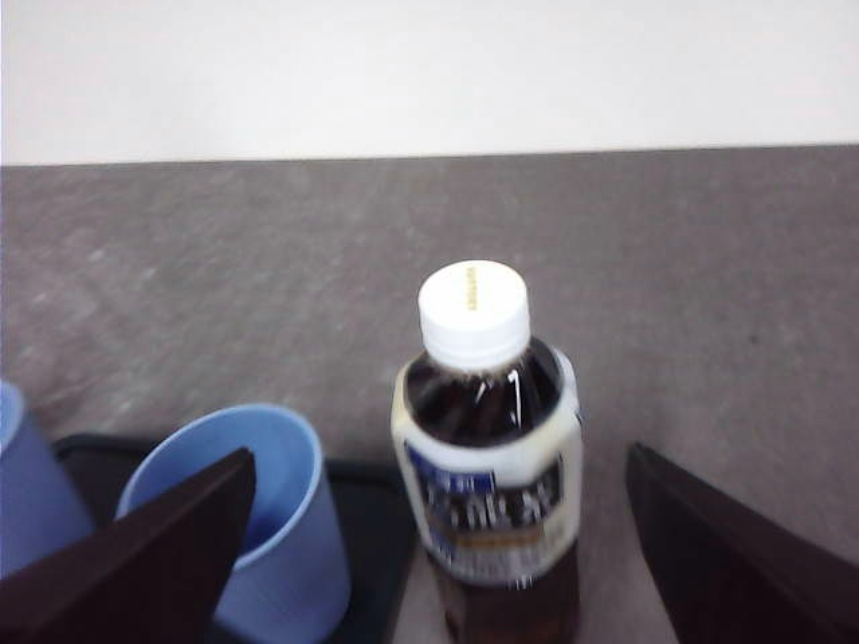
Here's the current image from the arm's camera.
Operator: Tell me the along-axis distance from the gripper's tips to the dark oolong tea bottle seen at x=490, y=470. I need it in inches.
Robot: 1.6 inches.
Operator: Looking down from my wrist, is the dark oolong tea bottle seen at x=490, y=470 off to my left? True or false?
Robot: False.
